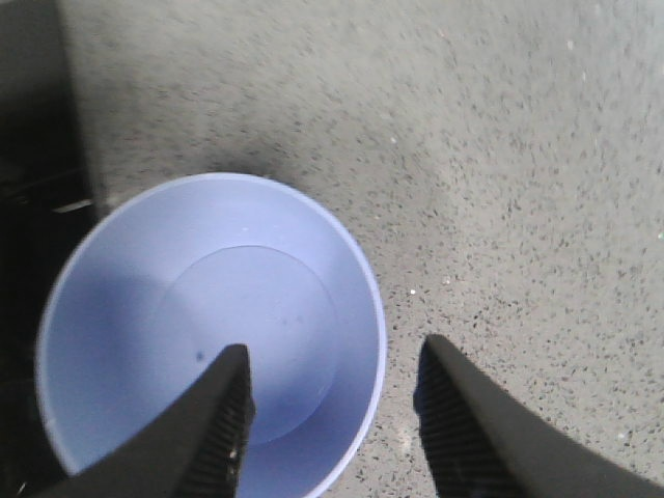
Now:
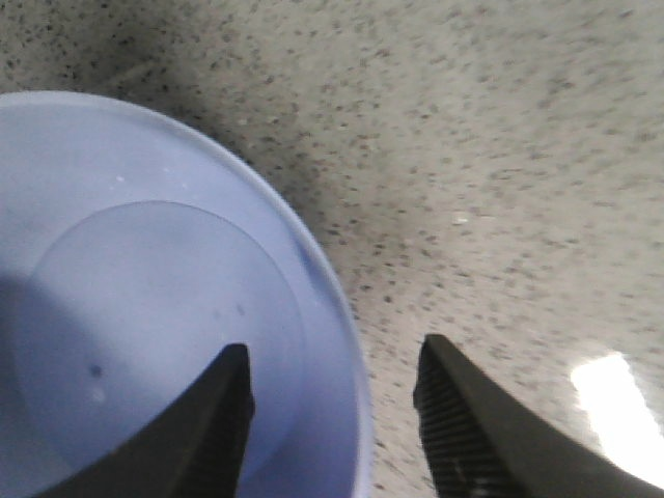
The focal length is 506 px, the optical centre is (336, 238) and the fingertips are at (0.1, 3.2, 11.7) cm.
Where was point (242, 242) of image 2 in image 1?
[309, 277]
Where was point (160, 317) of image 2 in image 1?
[249, 319]
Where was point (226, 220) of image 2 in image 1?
[302, 262]
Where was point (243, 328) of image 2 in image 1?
[300, 332]
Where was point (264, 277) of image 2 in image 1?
[319, 301]
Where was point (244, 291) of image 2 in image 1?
[304, 308]
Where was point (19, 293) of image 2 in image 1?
[161, 295]
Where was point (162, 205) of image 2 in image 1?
[265, 248]
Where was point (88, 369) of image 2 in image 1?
[195, 353]
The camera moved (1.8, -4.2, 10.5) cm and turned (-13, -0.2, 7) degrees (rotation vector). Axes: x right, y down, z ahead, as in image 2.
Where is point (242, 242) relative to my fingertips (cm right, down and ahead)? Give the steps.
In image 1: (309, 277)
Lens distortion: small
With the camera's turn undone = (309, 277) rotated by (13, 0.2, -7) degrees = (308, 165)
Shift in y = 165 - 242 = -77 px
Pixels from centre = 165 - 238 = -73 px
Depth = (focal length * move down - pixels from centre * move ahead) / shift = (506 * (-4.2) - (-73) * 10.5) / (-77) = (-2125.2 - (-766.5)) / (-77) = -1358.7 / (-77) = 17.6 cm
Right of the camera = (x - centre x) * depth / focal length = (242 - 336) * 17.6 / 506 = -3.3 cm
Down from the camera = (y - centre y) * depth / focal length = (242 - 238) * 17.6 / 506 = 0.1 cm
Offset = (right, down, depth) - fingertips = (-3.3, 0.1, 17.6) - (0.1, 3.2, 11.7) = (-3.4, -3.1, 5.9) cm
Between the fingers? no
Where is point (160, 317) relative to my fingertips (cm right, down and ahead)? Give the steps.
In image 1: (249, 319)
Lens distortion: small
With the camera's turn undone = (249, 319) rotated by (13, 0.2, -7) degrees = (255, 213)
Shift in y = 213 - 317 = -104 px
Pixels from centre = 213 - 238 = -25 px
Depth = (focal length * move down - pixels from centre * move ahead) / shift = (506 * (-4.2) - (-25) * 10.5) / (-104) = (-2125.2 - (-262.5)) / (-104) = -1862.7 / (-104) = 17.9 cm
Right of the camera = (x - centre x) * depth / focal length = (160 - 336) * 17.9 / 506 = -6.2 cm
Down from the camera = (y - centre y) * depth / focal length = (317 - 238) * 17.9 / 506 = 2.8 cm
Offset = (right, down, depth) - fingertips = (-6.2, 2.8, 17.9) - (0.1, 3.2, 11.7) = (-6.3, -0.4, 6.2) cm
Between the fingers? no
